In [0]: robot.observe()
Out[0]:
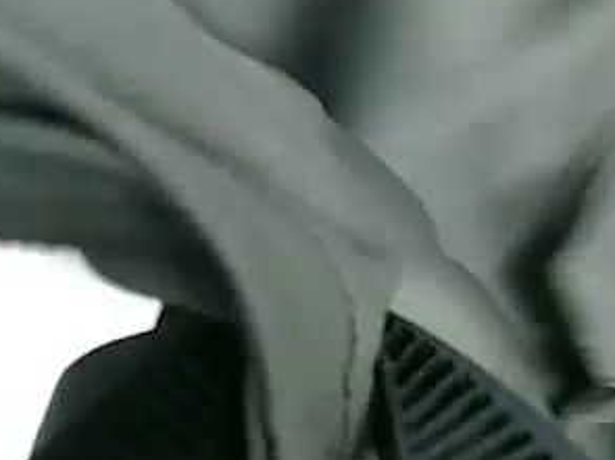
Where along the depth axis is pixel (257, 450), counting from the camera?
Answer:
0.113 meters from the camera.
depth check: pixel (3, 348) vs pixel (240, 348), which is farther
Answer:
Probably pixel (3, 348).
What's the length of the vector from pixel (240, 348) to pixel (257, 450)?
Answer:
I get 0.013 meters.
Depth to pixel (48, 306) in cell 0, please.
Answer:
About 0.204 meters from the camera.
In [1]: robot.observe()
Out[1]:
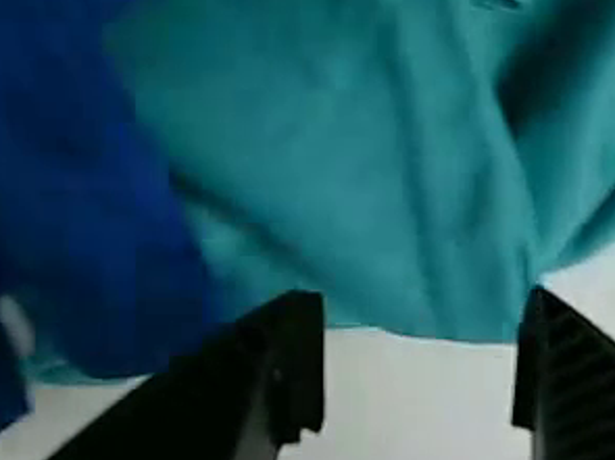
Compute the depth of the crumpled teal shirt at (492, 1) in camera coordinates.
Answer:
0.204 meters from the camera.
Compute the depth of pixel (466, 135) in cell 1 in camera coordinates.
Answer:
Estimated at 0.200 meters.
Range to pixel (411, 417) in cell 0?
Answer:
It's roughly 0.107 meters from the lens.
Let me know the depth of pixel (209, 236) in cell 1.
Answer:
Roughly 0.225 meters from the viewpoint.
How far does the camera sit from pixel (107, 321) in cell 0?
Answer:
About 0.205 meters from the camera.
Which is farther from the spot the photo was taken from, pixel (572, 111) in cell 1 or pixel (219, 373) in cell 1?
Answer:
That would be pixel (572, 111) in cell 1.
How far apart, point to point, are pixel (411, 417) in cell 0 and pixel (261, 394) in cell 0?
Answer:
That's roughly 0.018 meters.
